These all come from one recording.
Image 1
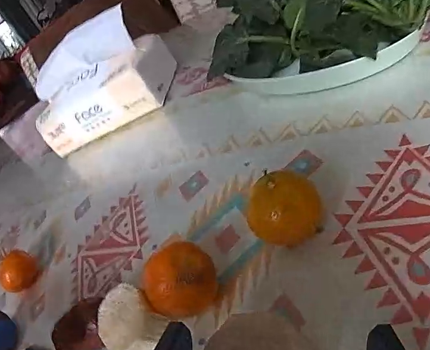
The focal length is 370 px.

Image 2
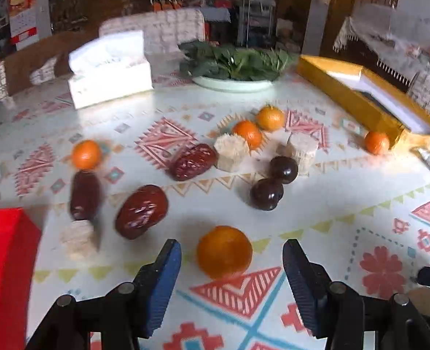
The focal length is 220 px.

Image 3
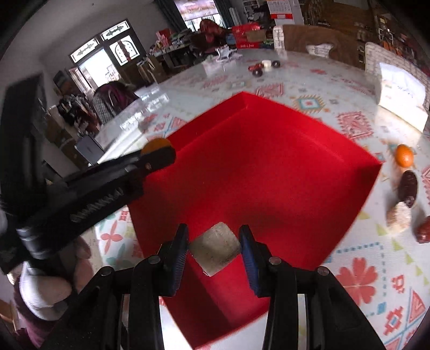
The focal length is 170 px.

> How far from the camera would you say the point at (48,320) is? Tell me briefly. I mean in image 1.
Close to 209 millimeters.
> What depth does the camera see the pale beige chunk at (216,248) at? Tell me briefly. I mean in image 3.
114 millimeters, roughly.
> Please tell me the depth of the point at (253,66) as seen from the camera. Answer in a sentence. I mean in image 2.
The camera is 313 millimeters from the point at (253,66).
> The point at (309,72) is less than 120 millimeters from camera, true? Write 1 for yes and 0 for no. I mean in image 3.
0
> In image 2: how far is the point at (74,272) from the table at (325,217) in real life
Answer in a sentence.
It comes to 210 millimeters.
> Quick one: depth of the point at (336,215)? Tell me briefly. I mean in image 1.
Maybe 156 millimeters.
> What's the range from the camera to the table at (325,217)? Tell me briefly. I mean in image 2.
Depth: 175 millimeters.
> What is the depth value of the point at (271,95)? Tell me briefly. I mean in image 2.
343 millimeters or so.
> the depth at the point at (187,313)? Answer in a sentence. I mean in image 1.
I'd say 141 millimeters.
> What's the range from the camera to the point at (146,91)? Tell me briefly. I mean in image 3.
Maybe 3198 millimeters.
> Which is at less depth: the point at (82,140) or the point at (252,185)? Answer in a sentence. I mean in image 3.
It's the point at (252,185).
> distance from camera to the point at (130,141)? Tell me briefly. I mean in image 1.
319 millimeters, roughly.
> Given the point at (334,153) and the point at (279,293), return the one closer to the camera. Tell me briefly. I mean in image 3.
The point at (279,293), it seems.
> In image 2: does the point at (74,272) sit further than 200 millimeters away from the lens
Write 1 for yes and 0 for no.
0
